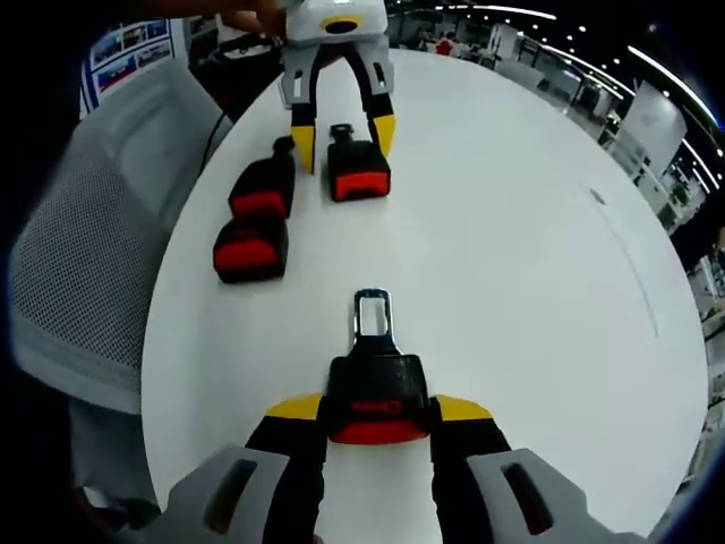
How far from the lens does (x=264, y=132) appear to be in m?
0.284

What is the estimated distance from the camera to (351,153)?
19.6 centimetres

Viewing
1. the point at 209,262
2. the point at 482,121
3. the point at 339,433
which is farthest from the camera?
the point at 482,121

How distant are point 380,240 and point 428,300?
61mm

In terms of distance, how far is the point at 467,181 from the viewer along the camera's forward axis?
23.3cm

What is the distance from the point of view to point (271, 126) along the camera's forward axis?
292 millimetres

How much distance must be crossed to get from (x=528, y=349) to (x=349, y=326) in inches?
5.29

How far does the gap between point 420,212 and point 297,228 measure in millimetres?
108

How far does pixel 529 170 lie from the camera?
0.268m

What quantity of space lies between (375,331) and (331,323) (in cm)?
2.9

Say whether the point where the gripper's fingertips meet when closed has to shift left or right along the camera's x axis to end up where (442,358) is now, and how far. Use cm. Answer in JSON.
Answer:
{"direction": "right", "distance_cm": 4.3}

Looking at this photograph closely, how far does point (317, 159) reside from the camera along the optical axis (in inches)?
9.49

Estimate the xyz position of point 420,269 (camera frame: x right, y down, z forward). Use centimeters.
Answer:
(3.8, -0.9, 17.6)

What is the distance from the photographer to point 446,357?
145 mm

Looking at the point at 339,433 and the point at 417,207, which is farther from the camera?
the point at 417,207

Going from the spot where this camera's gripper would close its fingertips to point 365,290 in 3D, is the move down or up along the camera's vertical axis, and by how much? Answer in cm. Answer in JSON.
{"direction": "up", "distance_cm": 5.5}

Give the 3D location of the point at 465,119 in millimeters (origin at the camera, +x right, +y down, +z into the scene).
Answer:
(171, -290, 335)

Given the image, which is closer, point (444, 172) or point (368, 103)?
point (368, 103)

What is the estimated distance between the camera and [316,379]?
0.136 metres

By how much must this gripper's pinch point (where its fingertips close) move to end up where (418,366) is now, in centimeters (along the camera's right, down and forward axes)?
(2.2, -1.7, -0.7)

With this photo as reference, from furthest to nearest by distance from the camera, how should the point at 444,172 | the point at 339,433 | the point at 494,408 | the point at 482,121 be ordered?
1. the point at 482,121
2. the point at 444,172
3. the point at 494,408
4. the point at 339,433

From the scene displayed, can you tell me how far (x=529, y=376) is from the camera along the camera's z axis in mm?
137

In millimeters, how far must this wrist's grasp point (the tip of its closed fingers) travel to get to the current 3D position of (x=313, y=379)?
40

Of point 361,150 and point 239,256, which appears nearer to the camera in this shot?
point 239,256

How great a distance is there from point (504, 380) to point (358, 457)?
0.355 feet

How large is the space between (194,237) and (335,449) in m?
0.217

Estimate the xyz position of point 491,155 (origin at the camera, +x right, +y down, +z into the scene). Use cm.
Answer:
(17.0, -17.5, 27.3)
